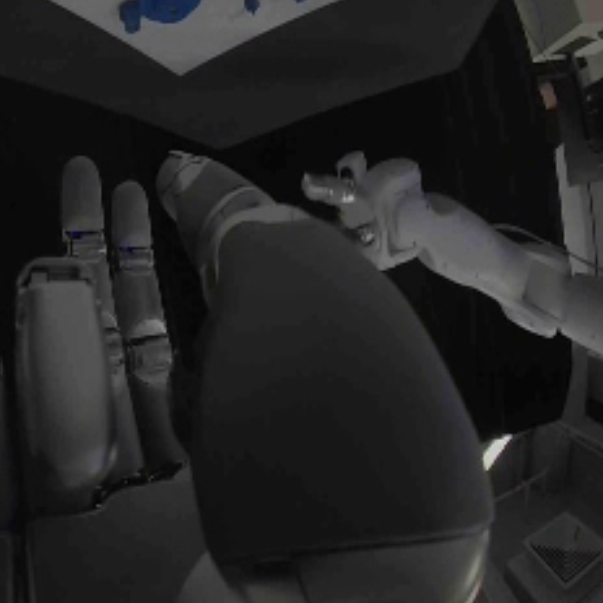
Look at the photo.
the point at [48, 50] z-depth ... 25 cm
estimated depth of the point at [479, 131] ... 136 cm
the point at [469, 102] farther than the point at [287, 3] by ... 101 cm
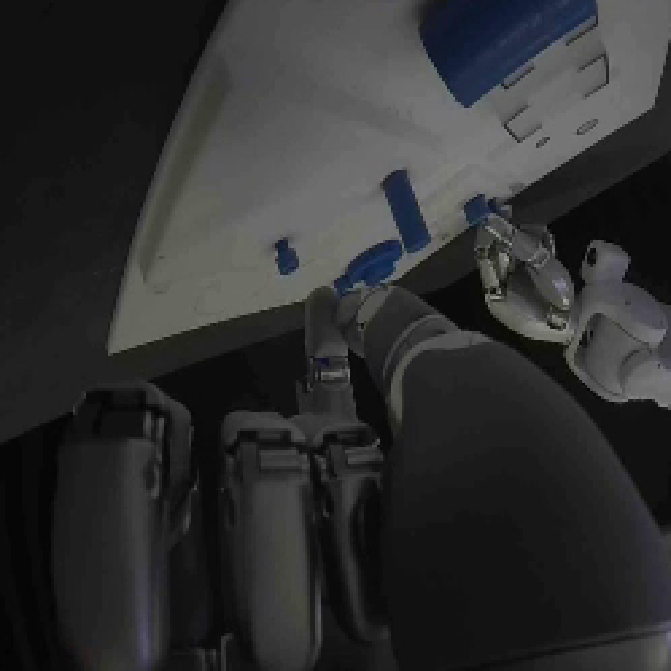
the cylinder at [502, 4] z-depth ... 9 cm
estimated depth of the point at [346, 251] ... 31 cm
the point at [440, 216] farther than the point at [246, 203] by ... 17 cm
